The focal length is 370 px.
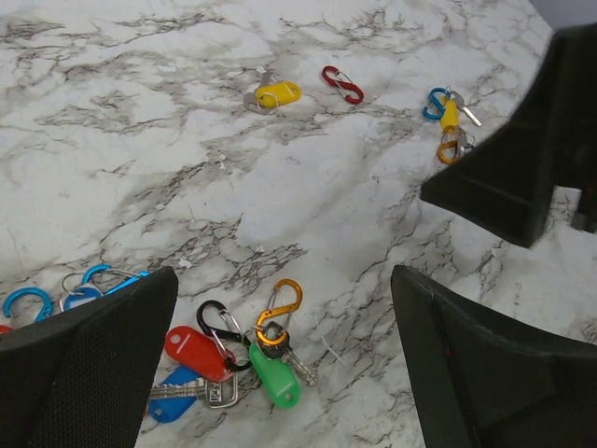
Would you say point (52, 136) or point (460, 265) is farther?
point (460, 265)

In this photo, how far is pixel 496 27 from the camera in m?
0.52

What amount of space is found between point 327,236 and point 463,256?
13.2cm

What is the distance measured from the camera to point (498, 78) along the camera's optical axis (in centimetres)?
46.9

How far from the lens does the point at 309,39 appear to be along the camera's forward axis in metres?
0.39

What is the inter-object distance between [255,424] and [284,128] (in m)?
0.24

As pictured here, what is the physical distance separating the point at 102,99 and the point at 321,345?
0.26 metres

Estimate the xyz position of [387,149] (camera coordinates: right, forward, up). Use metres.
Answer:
(0.084, 0.358, 0.077)

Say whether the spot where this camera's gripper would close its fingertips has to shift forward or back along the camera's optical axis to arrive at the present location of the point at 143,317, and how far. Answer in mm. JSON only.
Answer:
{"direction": "back", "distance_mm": 35}

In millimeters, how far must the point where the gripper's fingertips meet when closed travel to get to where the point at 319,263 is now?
140

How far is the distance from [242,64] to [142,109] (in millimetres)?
108

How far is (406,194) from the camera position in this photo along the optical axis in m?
0.34

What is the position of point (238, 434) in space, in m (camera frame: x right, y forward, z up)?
(-0.039, 0.224, -0.127)

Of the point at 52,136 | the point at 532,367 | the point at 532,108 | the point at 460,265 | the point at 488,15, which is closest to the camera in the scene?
the point at 532,367

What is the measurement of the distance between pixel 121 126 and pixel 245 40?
157mm

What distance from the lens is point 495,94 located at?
452 mm

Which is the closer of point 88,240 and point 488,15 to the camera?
point 88,240

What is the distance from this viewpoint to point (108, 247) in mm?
245

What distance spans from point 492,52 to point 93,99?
1.607ft

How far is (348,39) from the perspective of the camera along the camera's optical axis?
40.9cm

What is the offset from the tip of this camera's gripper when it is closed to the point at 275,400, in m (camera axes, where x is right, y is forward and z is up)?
(-0.009, 0.082, -0.090)

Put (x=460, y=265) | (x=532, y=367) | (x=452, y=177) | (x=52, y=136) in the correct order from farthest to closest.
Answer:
(x=460, y=265)
(x=52, y=136)
(x=452, y=177)
(x=532, y=367)

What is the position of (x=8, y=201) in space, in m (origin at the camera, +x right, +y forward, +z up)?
(-0.193, 0.238, 0.018)

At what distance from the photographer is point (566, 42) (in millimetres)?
146

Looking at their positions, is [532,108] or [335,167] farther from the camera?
[335,167]

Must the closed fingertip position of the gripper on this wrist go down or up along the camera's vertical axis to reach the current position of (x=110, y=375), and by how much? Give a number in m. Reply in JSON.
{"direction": "down", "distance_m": 0.020}

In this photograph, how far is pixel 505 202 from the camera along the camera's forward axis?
19.8cm
